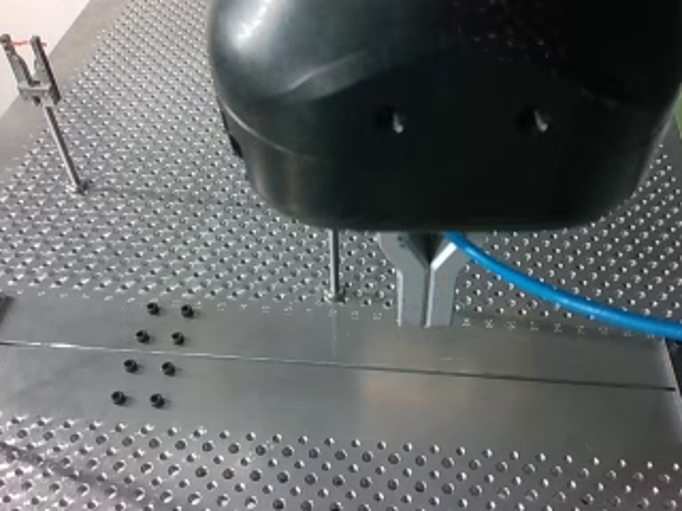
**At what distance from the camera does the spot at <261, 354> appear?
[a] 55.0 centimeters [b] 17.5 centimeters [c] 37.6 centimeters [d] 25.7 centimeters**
[a]

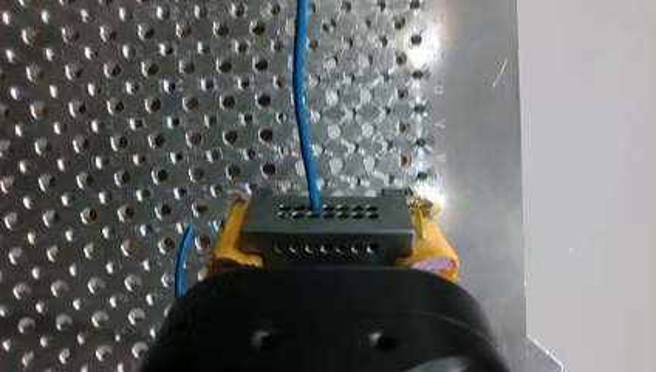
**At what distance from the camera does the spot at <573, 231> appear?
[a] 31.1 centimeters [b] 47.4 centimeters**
[a]

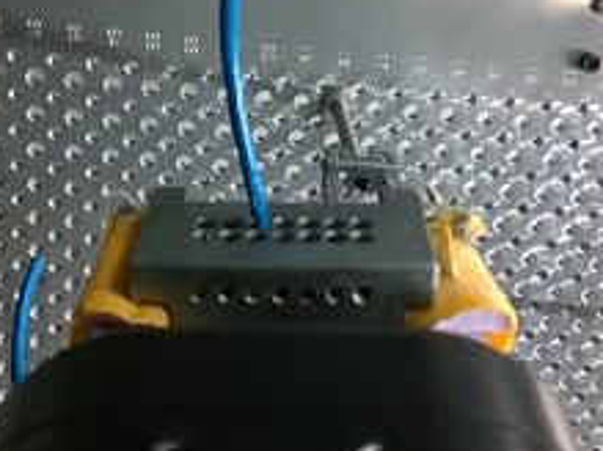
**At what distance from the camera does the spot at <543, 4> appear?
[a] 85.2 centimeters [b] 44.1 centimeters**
[b]

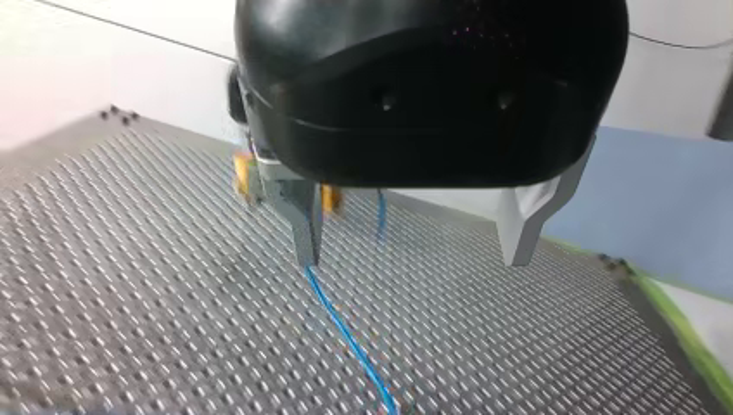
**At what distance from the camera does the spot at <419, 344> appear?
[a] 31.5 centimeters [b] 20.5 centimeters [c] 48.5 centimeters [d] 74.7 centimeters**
[c]

